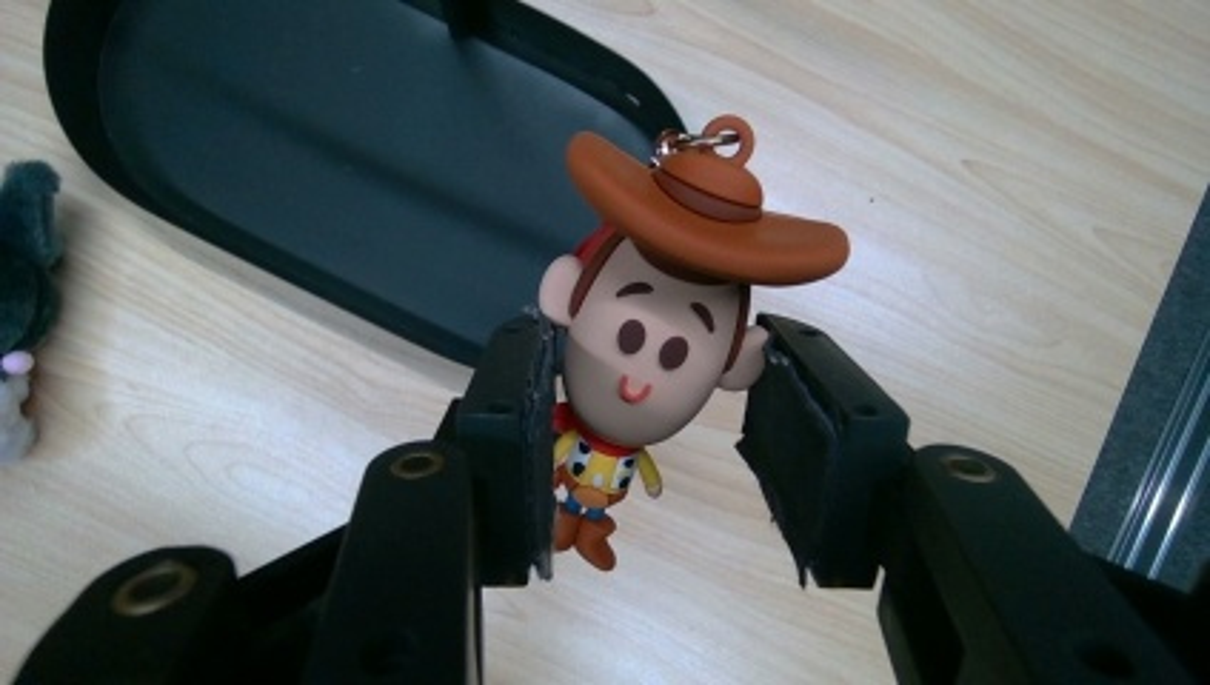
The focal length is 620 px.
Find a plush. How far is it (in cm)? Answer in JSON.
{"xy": [32, 244], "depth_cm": 26.1}
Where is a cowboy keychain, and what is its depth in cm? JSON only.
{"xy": [666, 226], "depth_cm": 8.6}
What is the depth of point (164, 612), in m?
0.05
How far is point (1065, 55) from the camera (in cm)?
31.7
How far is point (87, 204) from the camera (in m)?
0.29
